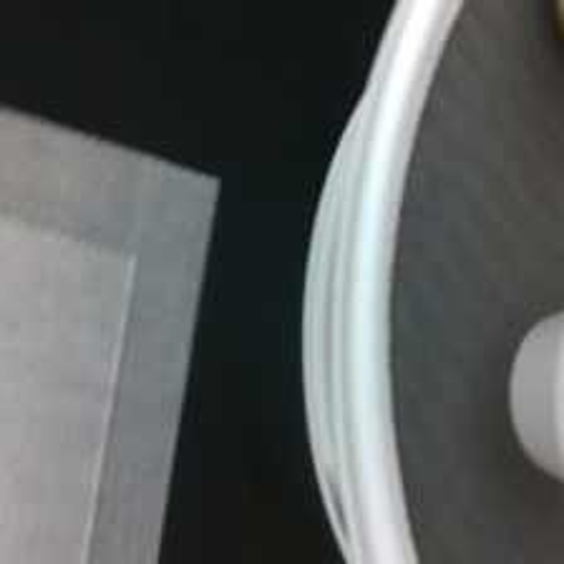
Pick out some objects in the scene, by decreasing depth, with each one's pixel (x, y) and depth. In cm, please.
1. round white-rimmed tray: [356, 225], 20.9 cm
2. white cylindrical object: [537, 373], 20.1 cm

